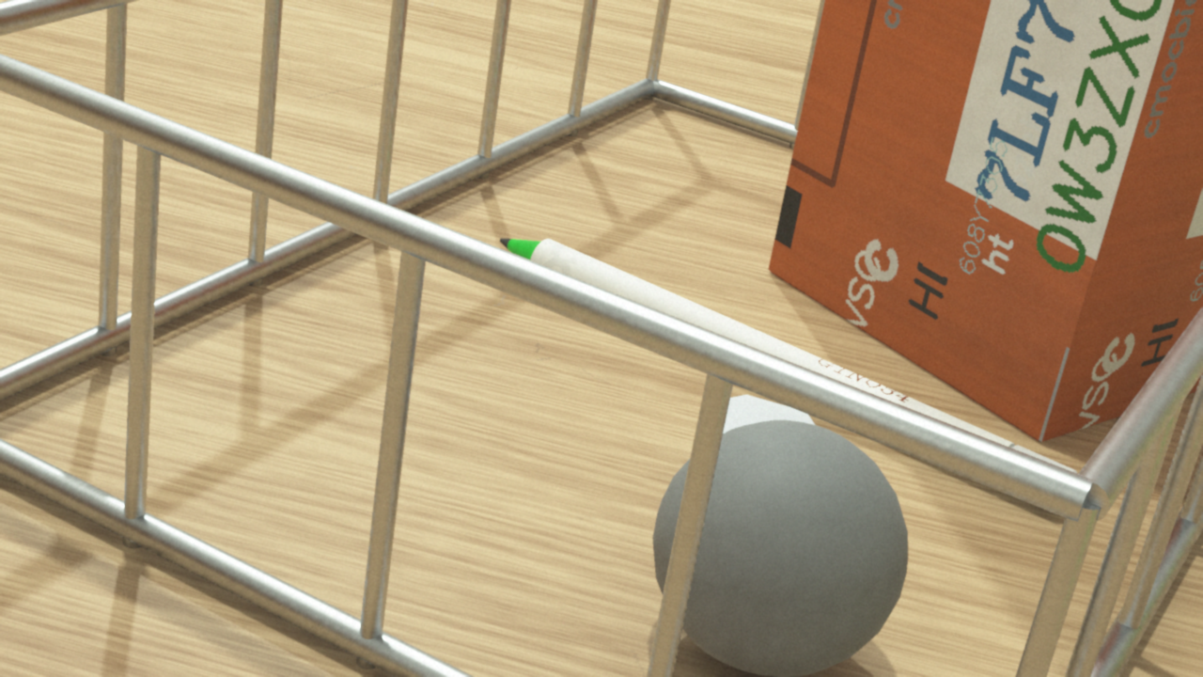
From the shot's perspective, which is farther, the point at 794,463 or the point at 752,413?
the point at 752,413

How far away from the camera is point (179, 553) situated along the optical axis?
0.310 metres

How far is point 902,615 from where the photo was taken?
1.097ft

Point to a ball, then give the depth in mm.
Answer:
(789,550), 287 mm

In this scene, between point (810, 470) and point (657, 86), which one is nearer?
point (810, 470)

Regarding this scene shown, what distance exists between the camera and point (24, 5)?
320 mm

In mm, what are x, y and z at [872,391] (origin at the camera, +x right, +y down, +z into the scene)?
(58, 11, 391)

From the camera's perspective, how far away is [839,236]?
43.8 cm

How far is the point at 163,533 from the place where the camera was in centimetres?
31.2

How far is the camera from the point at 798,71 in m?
0.608

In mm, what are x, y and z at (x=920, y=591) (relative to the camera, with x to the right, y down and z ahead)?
(60, 47, 342)

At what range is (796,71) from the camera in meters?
0.608

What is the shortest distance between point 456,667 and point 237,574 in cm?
4.0

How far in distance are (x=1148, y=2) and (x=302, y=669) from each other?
20.6cm

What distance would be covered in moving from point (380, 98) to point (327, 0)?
0.087 meters

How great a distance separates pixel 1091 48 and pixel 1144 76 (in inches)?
0.54

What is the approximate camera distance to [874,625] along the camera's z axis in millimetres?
297
